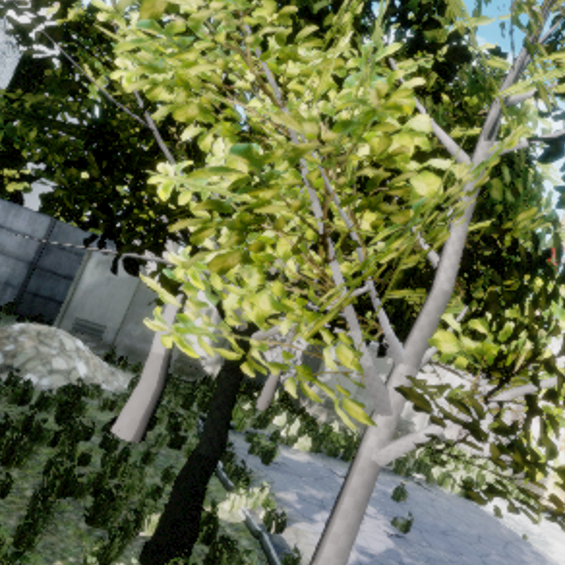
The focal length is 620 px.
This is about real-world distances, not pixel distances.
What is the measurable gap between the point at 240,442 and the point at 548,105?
14.1 metres

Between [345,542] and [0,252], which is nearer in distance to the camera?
[345,542]

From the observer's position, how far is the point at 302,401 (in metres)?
24.3

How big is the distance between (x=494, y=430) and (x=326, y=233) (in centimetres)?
145

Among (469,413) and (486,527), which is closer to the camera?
(469,413)

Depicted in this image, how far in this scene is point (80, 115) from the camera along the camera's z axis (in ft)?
32.2

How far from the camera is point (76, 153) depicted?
98.6ft

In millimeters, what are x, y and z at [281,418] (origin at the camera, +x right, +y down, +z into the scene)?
(196, 4439, 20802)

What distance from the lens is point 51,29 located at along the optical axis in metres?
6.38

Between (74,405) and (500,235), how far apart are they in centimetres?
1141

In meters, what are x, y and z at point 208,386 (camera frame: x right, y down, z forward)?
(-2.20, 3.40, 21.57)

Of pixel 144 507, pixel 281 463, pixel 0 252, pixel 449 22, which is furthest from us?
pixel 0 252

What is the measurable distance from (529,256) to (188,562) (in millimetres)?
5787

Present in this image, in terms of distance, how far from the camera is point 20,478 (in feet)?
33.3

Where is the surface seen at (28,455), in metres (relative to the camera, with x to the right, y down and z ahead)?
(-3.89, 2.76, 11.03)

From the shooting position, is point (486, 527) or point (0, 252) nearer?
point (486, 527)

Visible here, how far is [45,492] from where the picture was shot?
354 inches

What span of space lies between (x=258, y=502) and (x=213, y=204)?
1001cm

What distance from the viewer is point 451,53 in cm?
481

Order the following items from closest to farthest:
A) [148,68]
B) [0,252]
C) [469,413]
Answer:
1. [148,68]
2. [469,413]
3. [0,252]

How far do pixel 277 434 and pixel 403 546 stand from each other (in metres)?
6.16

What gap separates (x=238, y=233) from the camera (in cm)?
333

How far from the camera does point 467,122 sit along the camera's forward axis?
5.76m
